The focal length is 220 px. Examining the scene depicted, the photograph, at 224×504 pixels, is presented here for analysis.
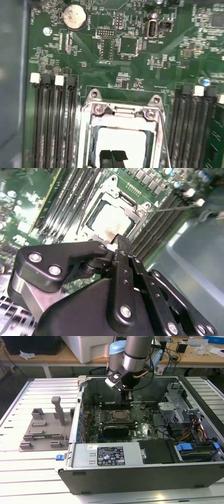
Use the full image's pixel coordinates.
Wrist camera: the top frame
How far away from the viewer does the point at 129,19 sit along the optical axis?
0.194 metres

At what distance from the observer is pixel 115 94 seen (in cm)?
20.5

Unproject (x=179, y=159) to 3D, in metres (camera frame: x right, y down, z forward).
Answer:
(0.063, 0.071, 0.214)

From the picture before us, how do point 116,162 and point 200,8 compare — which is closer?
point 116,162

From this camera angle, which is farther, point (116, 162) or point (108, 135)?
point (108, 135)

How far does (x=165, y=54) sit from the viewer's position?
0.200 m

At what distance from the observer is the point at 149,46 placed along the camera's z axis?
0.198 metres

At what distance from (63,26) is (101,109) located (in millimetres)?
82

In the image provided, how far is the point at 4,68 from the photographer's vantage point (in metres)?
0.160

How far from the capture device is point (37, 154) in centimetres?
21.0

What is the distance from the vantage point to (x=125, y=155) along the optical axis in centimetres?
14.8

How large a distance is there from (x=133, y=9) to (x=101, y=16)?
28 mm

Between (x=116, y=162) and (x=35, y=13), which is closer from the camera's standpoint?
(x=116, y=162)

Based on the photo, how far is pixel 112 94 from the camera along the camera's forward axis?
0.205m

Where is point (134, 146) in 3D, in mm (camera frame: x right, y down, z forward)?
(20, 57, 204)

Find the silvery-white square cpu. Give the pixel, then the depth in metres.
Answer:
(122,141), 0.203 metres

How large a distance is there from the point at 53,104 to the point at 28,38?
6.4cm
